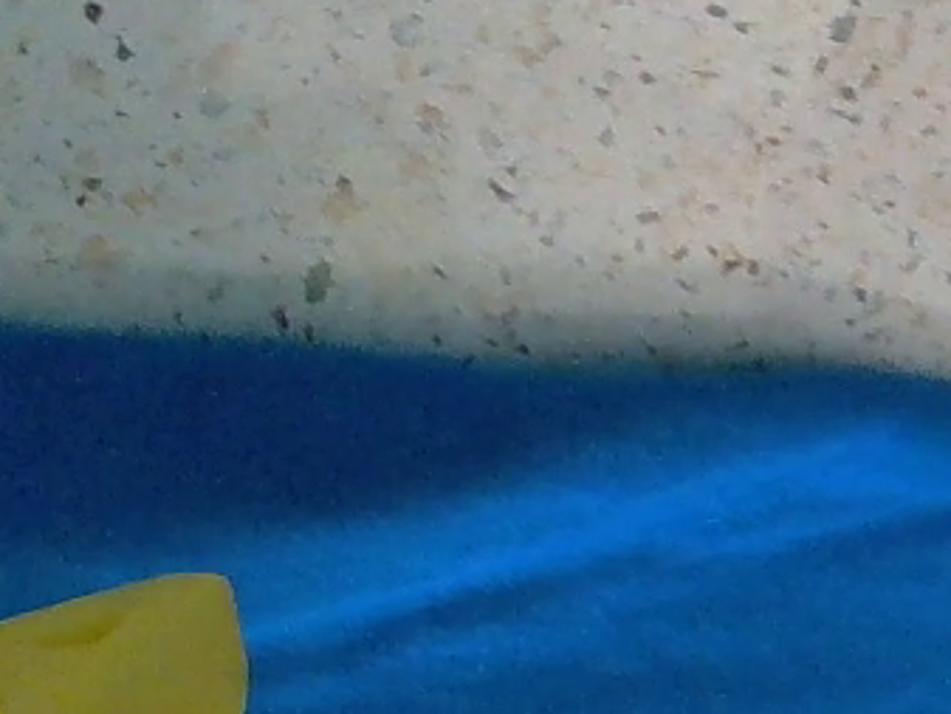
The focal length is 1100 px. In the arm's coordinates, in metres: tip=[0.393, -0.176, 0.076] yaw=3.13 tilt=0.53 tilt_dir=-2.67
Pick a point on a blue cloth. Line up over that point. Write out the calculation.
Blue cloth: pixel (610, 642)
Going straight down, the gripper lands at: (407, 397)
Gap right in the image ≈ 0.030 m
Gap up in the image ≈ -0.047 m
Image right, in the arm's axes = (cos(yaw), sin(yaw)) = (cos(3.13), sin(3.13)) = (-1.000, 0.012)
Image up, in the arm's axes = (-sin(yaw), cos(yaw)) = (-0.012, -1.000)
Move = gap right * image right + gap up * image up = 0.030 * (-1.000, 0.012) + (-0.047) * (-0.012, -1.000) = (-0.029, 0.047) m
Target = tip + move = (0.393, -0.176) + (-0.029, 0.047) = (0.364, -0.129) m
Length of the move = sqrt((-0.029)^2 + 0.047^2) = 0.055 m
Lined up before the move (within 0.02 m)? 0.055 >= 0.02, so no
